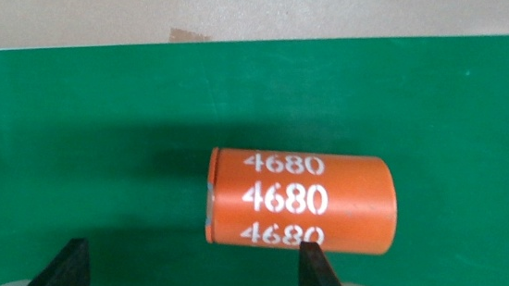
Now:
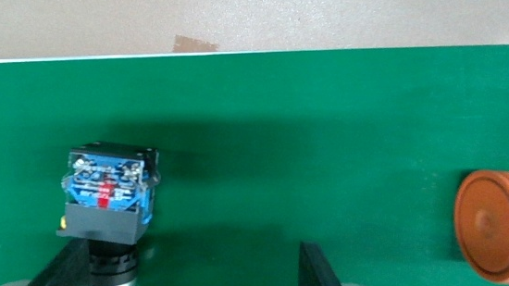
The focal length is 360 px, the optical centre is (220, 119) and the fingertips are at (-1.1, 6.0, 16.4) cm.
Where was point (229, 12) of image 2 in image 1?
[221, 6]
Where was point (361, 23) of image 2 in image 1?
[345, 17]
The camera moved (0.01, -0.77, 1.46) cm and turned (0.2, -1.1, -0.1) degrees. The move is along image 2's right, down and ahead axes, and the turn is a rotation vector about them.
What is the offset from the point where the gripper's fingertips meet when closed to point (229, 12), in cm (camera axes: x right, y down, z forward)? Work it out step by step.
Same point in image 1: (221, 6)
Lens distortion: small
Without the rotation = (221, 6) rotated by (-0.2, 1.1, 0.1) degrees = (228, 7)
Parallax in y = 7 - 12 = -5 px, too small to triangulate
Estimated depth ≈ 23.1 cm
Right of the camera = (x - centre x) × depth / focal length = (229 - 220) × 23.1 / 360 = 0.6 cm
Down from the camera = (y - centre y) × depth / focal length = (12 - 119) × 23.1 / 360 = -6.9 cm
From the fingertips = (right, down, depth) - fingertips = (0.6, -6.9, 23.1) - (-1.1, 6.0, 16.4) = (1.7, -12.9, 6.7) cm
Between the fingers? no
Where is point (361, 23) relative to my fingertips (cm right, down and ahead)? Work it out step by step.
Same point in image 1: (345, 17)
Lens distortion: small
Without the rotation = (345, 17) rotated by (-0.2, 1.1, 0.1) degrees = (353, 18)
Parallax in x = 353 - 361 = -8 px, too small to triangulate
Estimated depth ≈ 22.5 cm
Right of the camera = (x - centre x) × depth / focal length = (361 - 220) × 22.5 / 360 = 8.8 cm
Down from the camera = (y - centre y) × depth / focal length = (23 - 119) × 22.5 / 360 = -6.0 cm
From the fingertips = (right, down, depth) - fingertips = (8.8, -6.0, 22.5) - (-1.1, 6.0, 16.4) = (9.9, -12.0, 6.1) cm
Between the fingers? no
